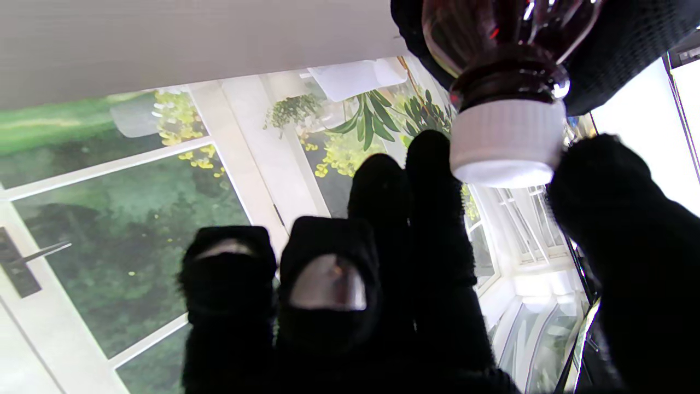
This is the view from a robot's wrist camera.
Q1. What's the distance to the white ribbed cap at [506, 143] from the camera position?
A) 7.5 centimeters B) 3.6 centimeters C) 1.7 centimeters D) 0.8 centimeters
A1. A

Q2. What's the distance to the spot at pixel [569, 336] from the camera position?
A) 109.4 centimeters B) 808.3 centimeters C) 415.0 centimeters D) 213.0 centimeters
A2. A

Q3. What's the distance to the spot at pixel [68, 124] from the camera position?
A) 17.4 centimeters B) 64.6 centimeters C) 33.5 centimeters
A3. C

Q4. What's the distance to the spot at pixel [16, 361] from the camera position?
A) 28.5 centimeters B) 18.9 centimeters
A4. A

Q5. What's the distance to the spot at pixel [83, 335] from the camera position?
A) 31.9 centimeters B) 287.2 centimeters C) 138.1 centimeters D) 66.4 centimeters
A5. A

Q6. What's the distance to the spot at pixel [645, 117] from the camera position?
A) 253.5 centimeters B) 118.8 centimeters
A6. A

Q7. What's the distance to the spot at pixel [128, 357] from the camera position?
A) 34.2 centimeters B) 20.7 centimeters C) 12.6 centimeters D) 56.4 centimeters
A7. A

